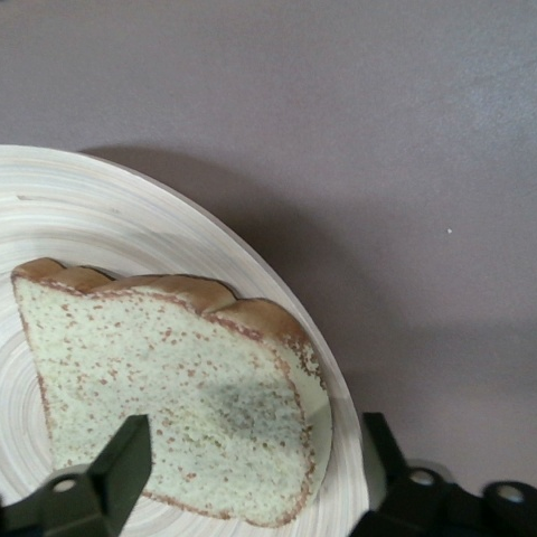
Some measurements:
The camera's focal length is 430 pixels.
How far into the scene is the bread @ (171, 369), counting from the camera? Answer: Around 15.6 cm.
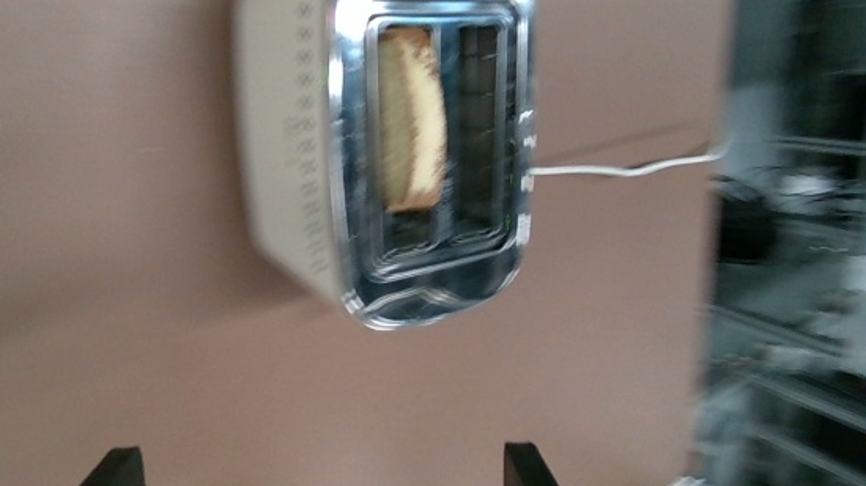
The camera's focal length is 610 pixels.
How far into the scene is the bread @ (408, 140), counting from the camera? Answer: Around 36.5 cm.
